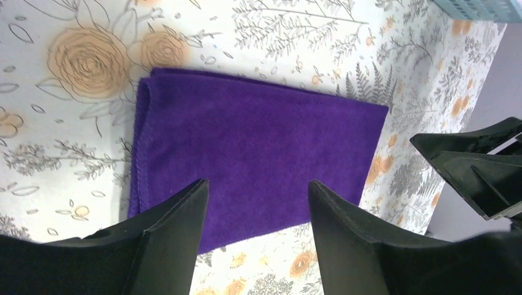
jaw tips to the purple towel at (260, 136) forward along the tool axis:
2.9 in
